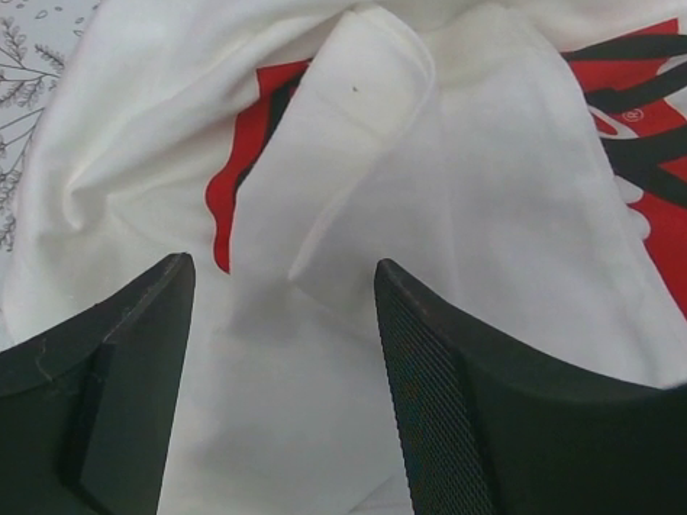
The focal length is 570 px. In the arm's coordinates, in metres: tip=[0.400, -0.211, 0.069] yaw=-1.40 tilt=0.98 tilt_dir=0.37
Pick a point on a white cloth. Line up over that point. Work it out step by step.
White cloth: at (461, 167)
Spot straight below the gripper: (301, 267)
Gap right in the image ≈ 0.047 m
Gap up in the image ≈ 0.030 m
Image right, in the arm's axes = (cos(yaw), sin(yaw)) = (cos(-1.40), sin(-1.40)) = (0.170, -0.985)
Image up, in the arm's axes = (-sin(yaw), cos(yaw)) = (0.985, 0.170)
Move = gap right * image right + gap up * image up = 0.047 * (0.170, -0.985) + 0.030 * (0.985, 0.170) = (0.038, -0.041) m
New position = tip + move = (0.400, -0.211) + (0.038, -0.041) = (0.438, -0.252) m
Length of the move = sqrt(0.038^2 + (-0.041)^2) = 0.056 m
Already lined up (within 0.02 m)? 0.056 >= 0.02, so no
